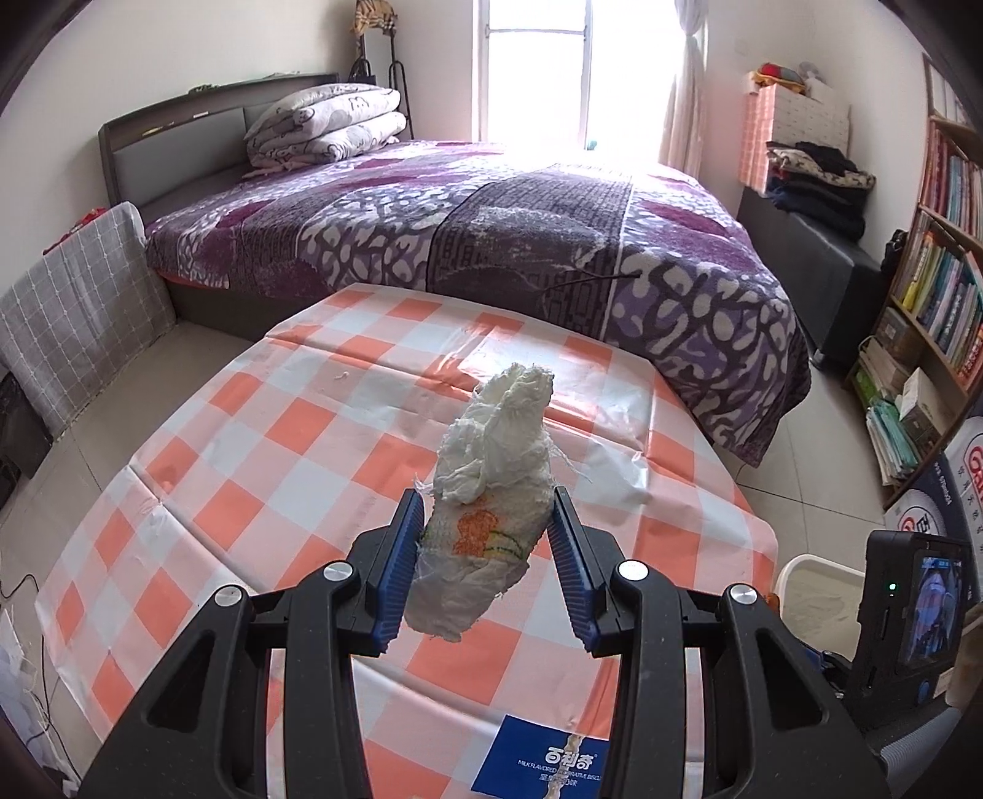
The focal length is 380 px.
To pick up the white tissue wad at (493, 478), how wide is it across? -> 3.4 centimeters
